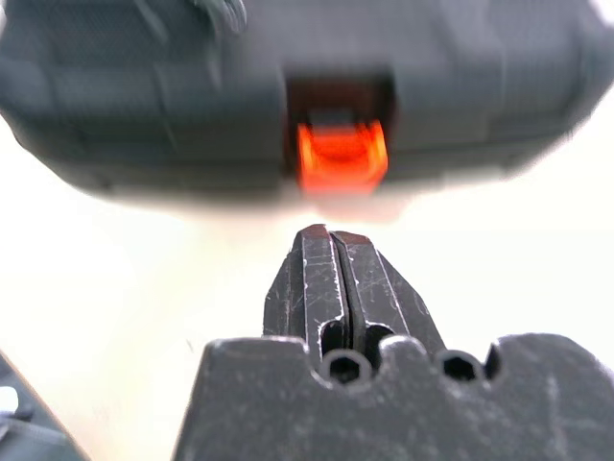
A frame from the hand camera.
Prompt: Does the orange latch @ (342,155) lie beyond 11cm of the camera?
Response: Yep

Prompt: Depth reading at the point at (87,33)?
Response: 13.3cm

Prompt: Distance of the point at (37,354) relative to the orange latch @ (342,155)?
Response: 13.2cm

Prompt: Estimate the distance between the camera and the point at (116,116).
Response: 13.2cm

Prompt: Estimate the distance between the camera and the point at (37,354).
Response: 13.7cm

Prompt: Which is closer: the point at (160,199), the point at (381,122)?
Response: The point at (381,122)

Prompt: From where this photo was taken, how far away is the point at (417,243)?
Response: 16.8cm

